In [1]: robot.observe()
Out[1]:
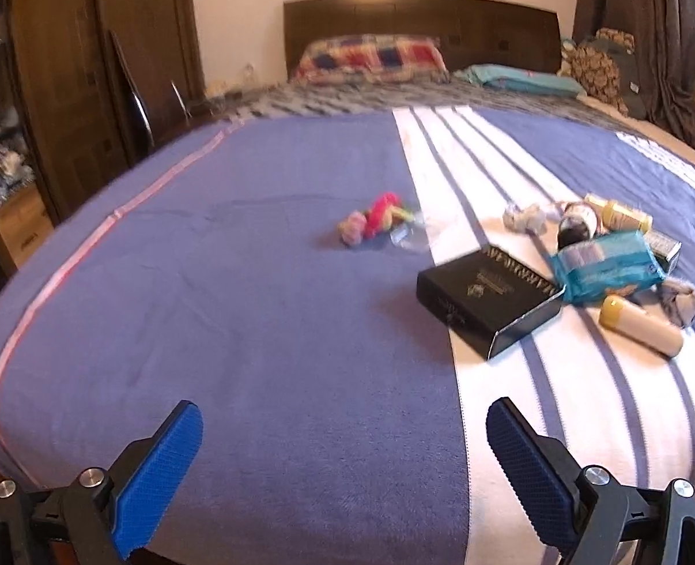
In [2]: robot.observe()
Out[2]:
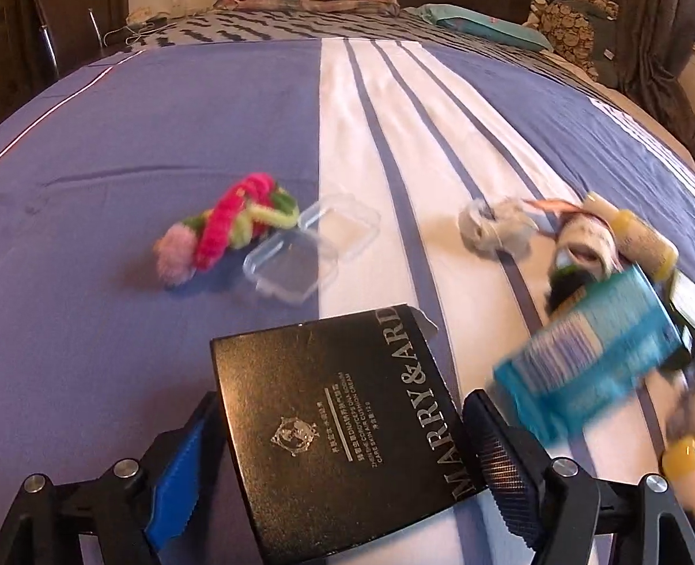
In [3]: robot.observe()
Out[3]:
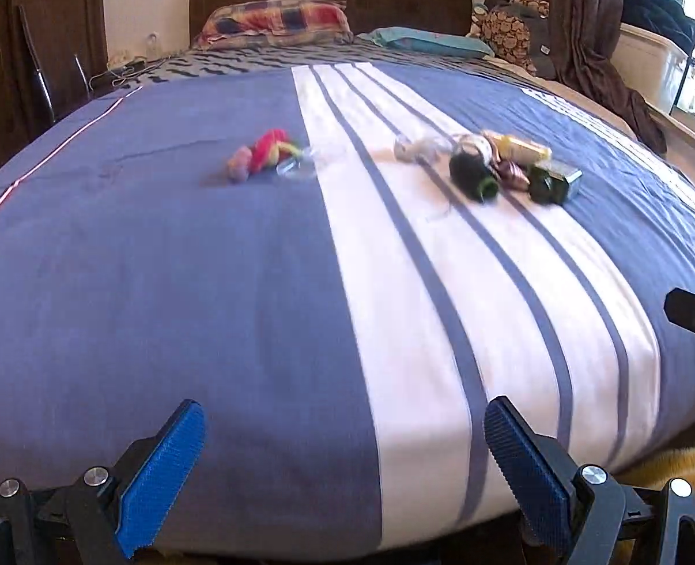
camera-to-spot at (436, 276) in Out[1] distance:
0.22 meters
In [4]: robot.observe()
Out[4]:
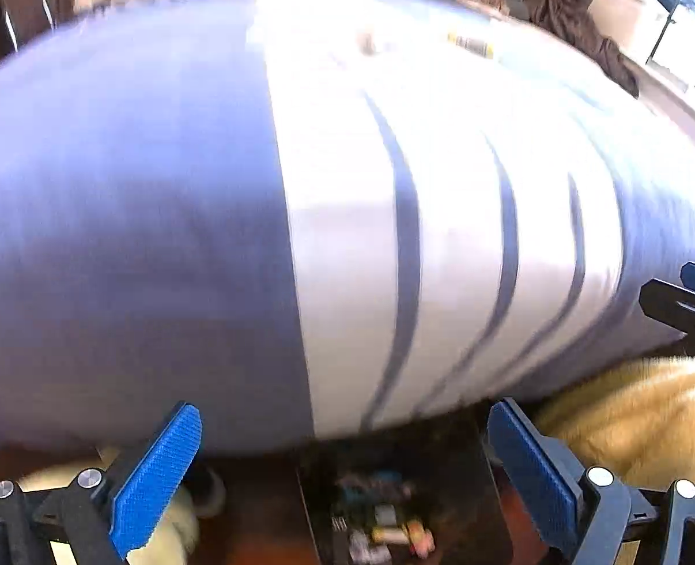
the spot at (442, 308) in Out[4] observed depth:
0.16 meters
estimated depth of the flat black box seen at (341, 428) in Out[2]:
0.09 meters
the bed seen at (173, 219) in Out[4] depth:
0.12 meters
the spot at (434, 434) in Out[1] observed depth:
0.16 meters
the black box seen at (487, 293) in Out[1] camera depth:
0.20 meters
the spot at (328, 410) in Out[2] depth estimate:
0.10 meters
